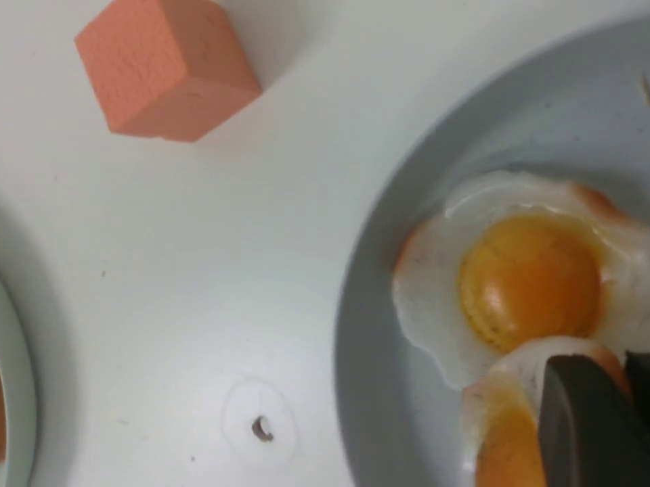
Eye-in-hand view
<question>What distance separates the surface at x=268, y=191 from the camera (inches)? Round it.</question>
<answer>9</answer>
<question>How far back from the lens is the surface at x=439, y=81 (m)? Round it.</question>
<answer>0.19</answer>
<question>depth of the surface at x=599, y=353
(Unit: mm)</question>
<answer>133</answer>
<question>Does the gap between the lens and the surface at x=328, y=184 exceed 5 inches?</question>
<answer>Yes.</answer>
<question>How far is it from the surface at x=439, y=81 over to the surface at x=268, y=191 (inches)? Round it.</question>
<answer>3</answer>
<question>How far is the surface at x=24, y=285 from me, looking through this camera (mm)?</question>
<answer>293</answer>
